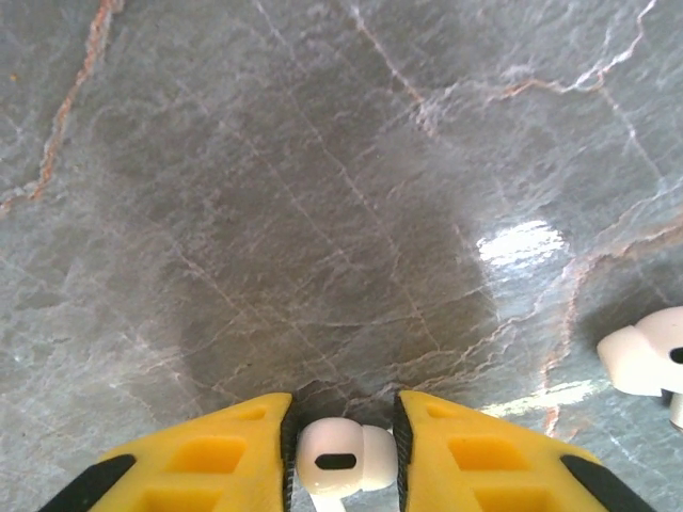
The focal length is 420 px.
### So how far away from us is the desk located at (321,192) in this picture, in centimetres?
Approximately 7.3 centimetres.

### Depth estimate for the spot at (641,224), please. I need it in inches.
The camera is 2.9 inches from the spot at (641,224).

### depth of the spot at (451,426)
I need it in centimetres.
The camera is 7.2 centimetres from the spot at (451,426).

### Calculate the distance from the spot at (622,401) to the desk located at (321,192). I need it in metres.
It comes to 0.079 metres.

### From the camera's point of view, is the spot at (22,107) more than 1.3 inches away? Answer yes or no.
yes

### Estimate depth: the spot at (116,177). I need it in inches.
2.9 inches or so.

